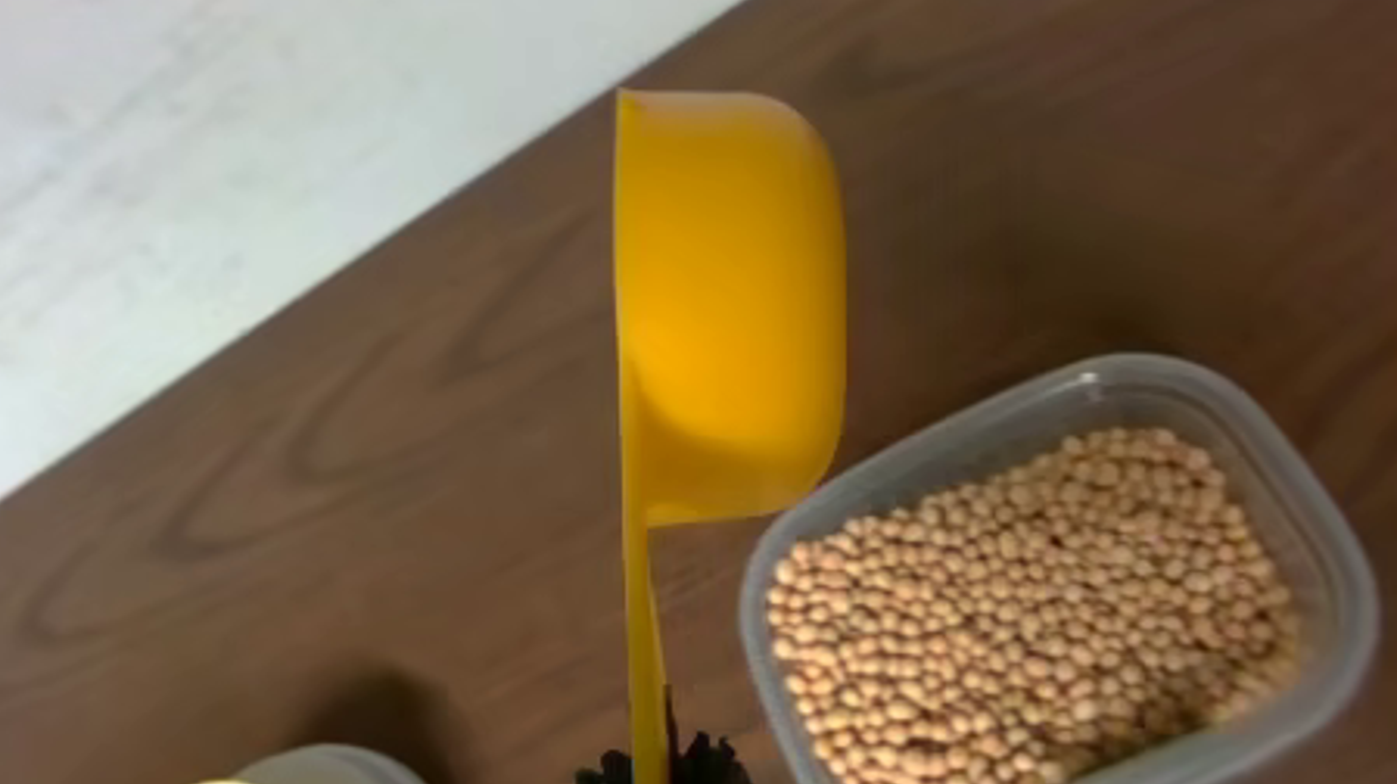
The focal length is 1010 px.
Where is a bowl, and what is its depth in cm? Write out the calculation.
Location: (1121, 390)
Edge pixels: (779, 739), (1323, 492)
Apparent span = √((1323 - 779)² + (739 - 492)²) = 597 px
True span ≈ 16.0 cm
Depth = focal length · true span / apparent span = 1010 · 16.0 / 597 = 27.1 cm
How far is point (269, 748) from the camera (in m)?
0.475
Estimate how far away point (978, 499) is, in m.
0.319
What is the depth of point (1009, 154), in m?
0.417
